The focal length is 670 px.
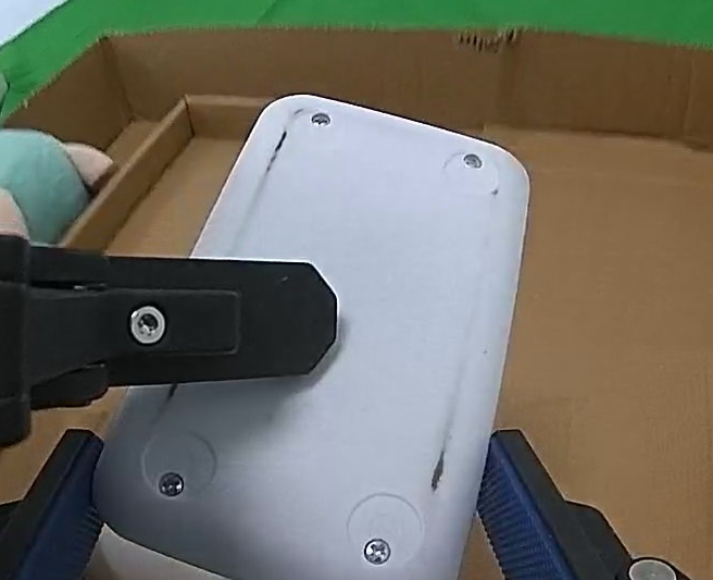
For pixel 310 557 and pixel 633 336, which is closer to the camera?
pixel 310 557

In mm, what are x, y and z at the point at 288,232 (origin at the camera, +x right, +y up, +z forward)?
(-14, 12, 135)

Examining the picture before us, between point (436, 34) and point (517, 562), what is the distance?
1.158 feet

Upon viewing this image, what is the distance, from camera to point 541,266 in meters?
0.340

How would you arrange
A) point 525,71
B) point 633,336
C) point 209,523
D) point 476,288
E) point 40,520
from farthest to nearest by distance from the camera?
1. point 525,71
2. point 633,336
3. point 476,288
4. point 209,523
5. point 40,520

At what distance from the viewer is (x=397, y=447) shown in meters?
0.114

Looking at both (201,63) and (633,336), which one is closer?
(633,336)

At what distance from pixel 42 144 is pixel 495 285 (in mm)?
267

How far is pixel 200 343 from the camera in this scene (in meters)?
0.098

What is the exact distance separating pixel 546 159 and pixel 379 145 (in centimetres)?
28.1

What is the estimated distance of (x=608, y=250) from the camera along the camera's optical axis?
34.1 cm

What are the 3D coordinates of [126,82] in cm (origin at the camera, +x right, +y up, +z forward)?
(-17.2, 15.7, 46.9)

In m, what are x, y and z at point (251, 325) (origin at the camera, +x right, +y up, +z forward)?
(-0.017, -0.006, 0.108)

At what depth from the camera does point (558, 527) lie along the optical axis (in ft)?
0.294

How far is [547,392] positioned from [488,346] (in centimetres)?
17.5

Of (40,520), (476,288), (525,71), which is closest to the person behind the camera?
(40,520)

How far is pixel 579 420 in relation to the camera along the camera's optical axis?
27.4 cm

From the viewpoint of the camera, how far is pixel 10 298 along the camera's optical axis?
0.237 feet

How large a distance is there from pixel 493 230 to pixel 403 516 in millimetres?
62

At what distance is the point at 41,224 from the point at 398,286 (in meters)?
0.226

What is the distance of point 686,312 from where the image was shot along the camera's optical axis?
1.001ft

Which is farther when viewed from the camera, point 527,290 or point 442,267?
point 527,290

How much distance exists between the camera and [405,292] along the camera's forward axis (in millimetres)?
130
